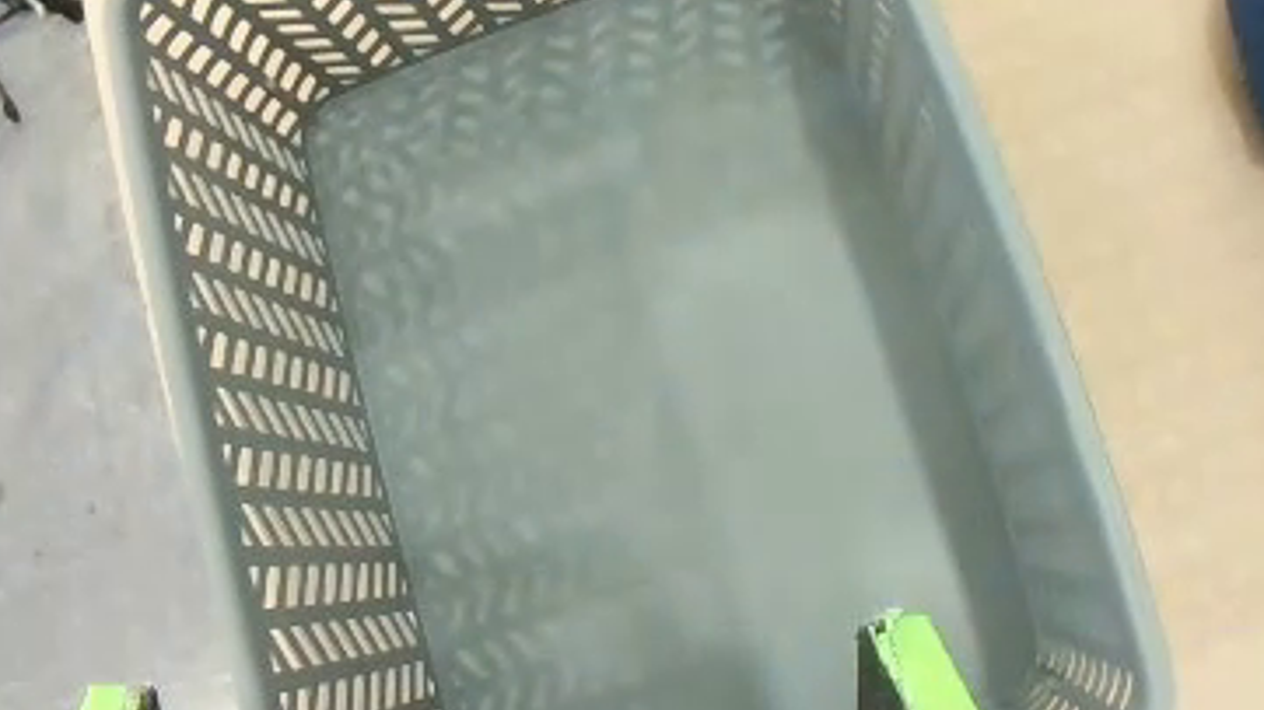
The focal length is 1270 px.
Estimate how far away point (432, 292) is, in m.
0.451
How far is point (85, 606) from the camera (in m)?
1.444
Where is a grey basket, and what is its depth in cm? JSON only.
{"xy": [614, 351], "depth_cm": 43.2}
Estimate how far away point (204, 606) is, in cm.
140.1
